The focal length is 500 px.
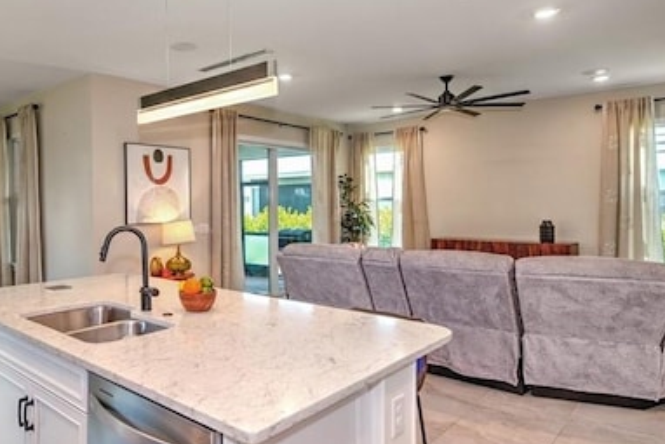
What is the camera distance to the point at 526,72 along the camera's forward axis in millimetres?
5587

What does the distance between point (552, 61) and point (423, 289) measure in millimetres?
2821

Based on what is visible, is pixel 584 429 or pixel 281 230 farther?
pixel 281 230

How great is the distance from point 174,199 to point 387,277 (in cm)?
265

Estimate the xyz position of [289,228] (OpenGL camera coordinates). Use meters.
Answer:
(-0.70, -0.10, -7.59)

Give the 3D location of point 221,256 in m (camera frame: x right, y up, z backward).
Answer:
(-1.36, -0.42, -5.88)

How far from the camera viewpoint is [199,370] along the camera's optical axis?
1.46m

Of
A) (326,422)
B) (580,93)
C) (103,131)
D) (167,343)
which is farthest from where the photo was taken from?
(580,93)

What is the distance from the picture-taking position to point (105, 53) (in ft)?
13.1

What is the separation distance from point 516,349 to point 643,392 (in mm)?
761

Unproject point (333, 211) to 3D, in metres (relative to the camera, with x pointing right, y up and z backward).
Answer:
(-0.04, 0.17, -7.89)

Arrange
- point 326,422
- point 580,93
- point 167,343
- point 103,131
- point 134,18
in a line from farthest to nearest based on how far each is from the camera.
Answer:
point 580,93 > point 103,131 > point 134,18 > point 167,343 > point 326,422

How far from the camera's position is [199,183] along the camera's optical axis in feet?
18.9

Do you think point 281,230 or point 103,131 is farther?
point 281,230

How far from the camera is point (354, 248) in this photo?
4.25 metres

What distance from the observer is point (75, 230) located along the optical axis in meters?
4.75

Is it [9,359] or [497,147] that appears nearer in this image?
[9,359]

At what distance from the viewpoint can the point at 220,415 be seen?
3.80ft

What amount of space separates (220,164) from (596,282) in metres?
3.99

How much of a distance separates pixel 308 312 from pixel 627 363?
247cm

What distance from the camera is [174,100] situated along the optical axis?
8.08 feet

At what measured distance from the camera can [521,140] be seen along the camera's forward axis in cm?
723

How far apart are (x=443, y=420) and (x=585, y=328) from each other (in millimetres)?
1151
